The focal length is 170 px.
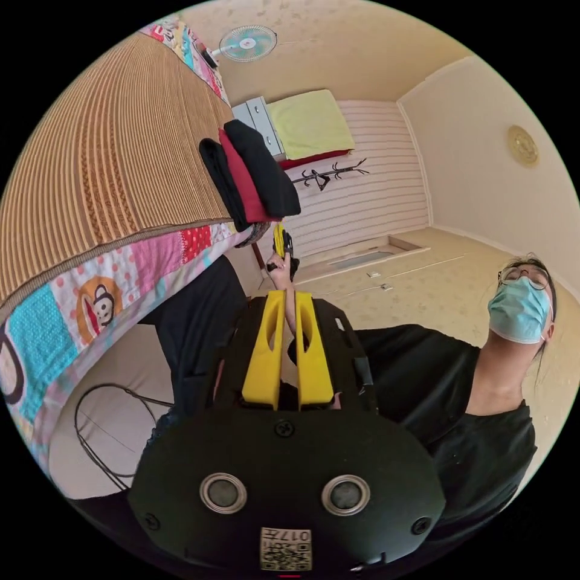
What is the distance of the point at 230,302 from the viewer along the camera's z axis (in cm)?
49.3

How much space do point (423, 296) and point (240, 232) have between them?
144.5 centimetres

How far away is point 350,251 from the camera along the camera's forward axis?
3.24m

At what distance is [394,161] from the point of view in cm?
232.5

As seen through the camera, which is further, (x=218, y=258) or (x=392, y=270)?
(x=392, y=270)

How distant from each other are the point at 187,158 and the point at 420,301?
164.9 cm

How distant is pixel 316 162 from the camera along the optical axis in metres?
2.45

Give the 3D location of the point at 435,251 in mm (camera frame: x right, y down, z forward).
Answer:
(1966, -603, 1808)

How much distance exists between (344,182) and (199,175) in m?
3.04

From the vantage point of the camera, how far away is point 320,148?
2.09 m

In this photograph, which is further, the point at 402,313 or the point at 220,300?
the point at 402,313

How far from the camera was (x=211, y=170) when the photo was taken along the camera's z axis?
0.50 meters

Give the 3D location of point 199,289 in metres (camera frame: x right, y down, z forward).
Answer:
(-0.261, -0.018, 0.433)

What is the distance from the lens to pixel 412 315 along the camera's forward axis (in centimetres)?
106.5

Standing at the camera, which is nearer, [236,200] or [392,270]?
[236,200]

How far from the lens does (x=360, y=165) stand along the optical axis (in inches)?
96.19

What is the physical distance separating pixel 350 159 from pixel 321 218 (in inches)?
50.27

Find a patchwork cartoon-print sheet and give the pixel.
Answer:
[90, 302]
